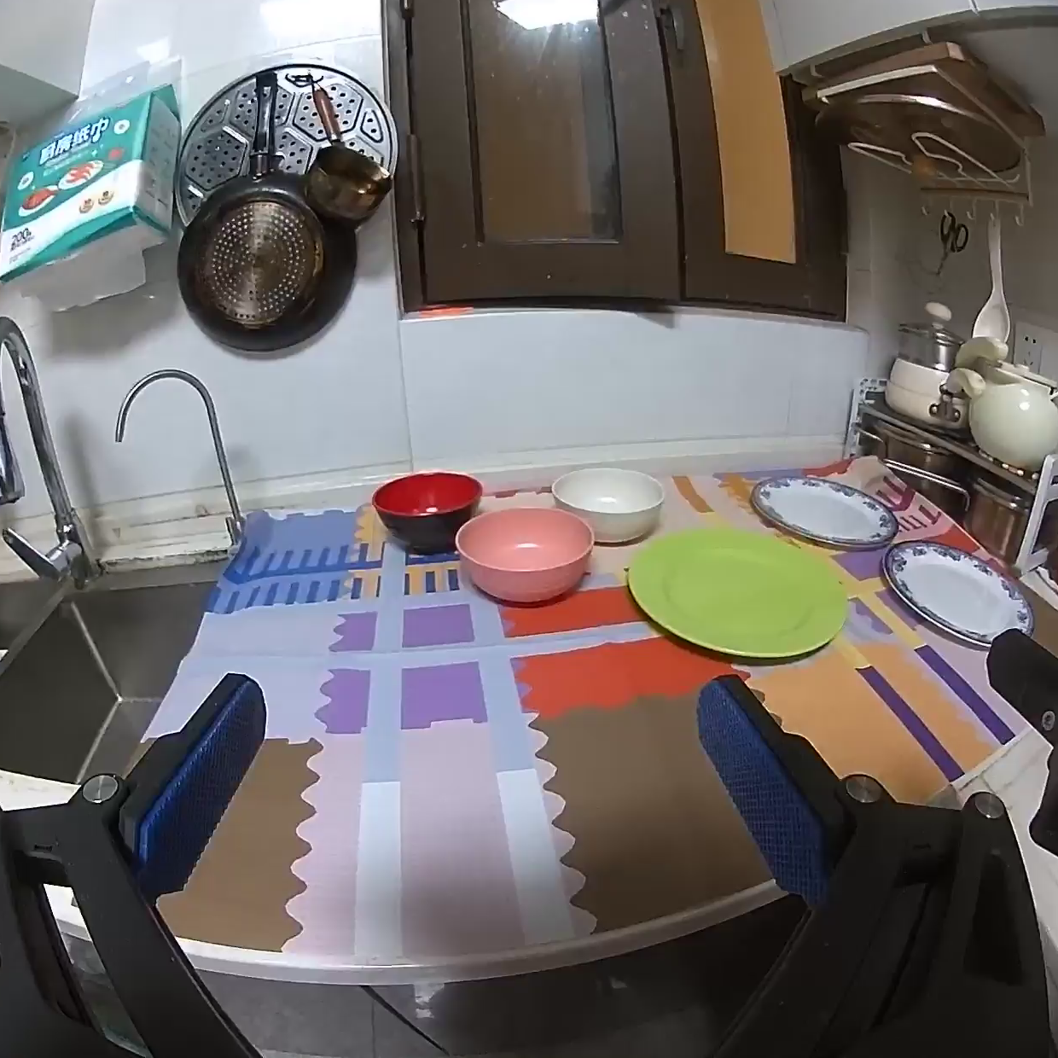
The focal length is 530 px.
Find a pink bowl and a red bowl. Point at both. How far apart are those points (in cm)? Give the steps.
Pink bowl: pixel (522, 555), depth ~ 52.1 cm
Red bowl: pixel (433, 516), depth ~ 51.3 cm
Offset across the image ~ 9.6 cm
Depth offset = 52.1 - 51.3 = 0.8 cm
Straight-line distance = sqrt(offset across the image**2 + depth offset**2) = sqrt(9.6**2 + 0.8**2) = 9.6 cm
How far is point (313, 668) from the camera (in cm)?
40.3
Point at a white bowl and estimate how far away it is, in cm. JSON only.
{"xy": [636, 493], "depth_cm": 60.2}
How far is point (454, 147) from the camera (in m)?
0.543
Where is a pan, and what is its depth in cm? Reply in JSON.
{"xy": [266, 274], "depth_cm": 50.4}
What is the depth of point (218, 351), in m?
0.572
